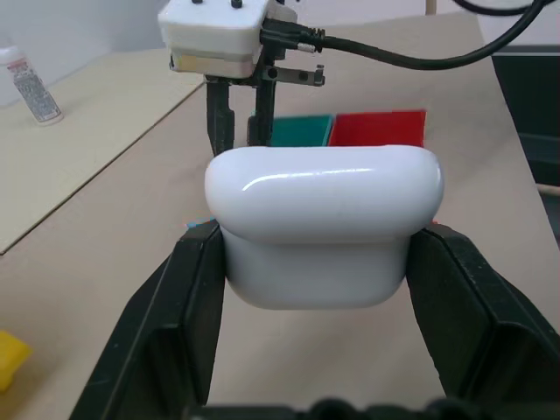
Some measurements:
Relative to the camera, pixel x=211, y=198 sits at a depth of 74 mm.
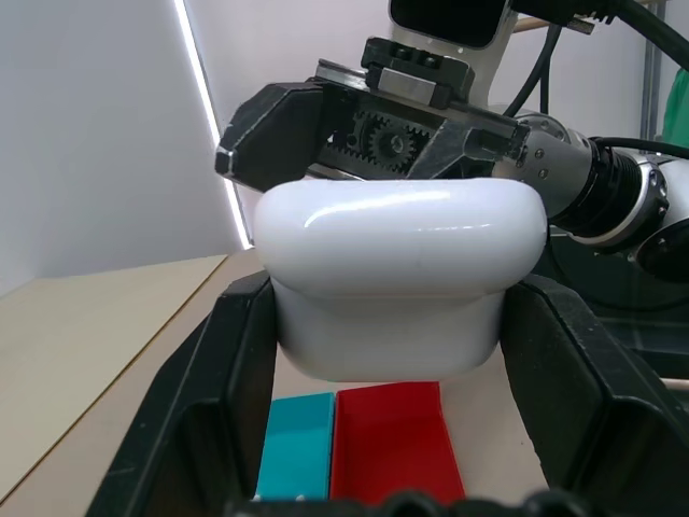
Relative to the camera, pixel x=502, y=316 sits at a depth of 92 mm.
